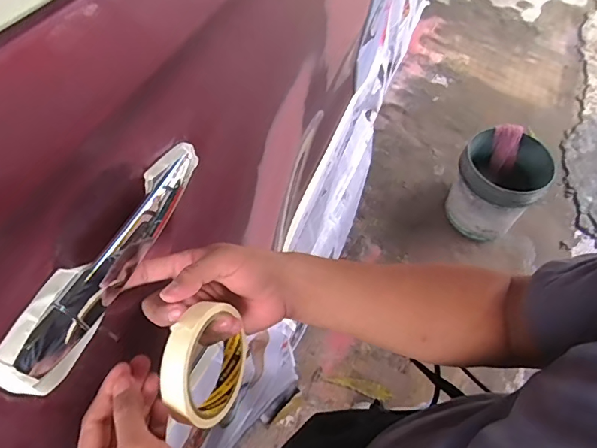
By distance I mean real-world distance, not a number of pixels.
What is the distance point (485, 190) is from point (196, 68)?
4.575 feet

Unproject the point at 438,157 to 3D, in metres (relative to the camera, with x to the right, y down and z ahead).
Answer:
(0.671, -0.318, 2.174)

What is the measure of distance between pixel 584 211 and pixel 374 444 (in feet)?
6.734

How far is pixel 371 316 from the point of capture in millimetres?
423

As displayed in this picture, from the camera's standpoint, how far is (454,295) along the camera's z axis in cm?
42.0

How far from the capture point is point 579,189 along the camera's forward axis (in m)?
2.142

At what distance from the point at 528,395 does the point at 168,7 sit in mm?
433

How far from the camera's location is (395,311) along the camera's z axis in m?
0.422

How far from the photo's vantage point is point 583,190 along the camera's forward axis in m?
2.136

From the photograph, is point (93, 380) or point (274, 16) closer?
point (93, 380)

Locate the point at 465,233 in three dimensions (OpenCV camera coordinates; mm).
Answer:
(692, 39, 1889)

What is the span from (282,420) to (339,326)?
1125 mm

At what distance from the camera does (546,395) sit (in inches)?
11.13

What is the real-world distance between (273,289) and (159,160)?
0.159 metres

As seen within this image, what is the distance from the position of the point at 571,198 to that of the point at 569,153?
11.25 inches

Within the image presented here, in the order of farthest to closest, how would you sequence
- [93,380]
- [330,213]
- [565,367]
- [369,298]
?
[330,213] > [369,298] > [93,380] > [565,367]

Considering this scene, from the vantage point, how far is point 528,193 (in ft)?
5.164

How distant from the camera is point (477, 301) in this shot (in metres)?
0.418

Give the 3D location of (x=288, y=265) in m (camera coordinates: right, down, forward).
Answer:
(-0.009, 0.037, 0.408)

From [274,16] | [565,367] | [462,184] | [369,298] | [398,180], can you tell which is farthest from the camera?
[398,180]

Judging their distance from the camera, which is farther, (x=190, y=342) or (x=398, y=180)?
(x=398, y=180)

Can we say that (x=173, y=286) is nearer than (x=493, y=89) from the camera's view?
Yes

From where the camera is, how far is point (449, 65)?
2624mm
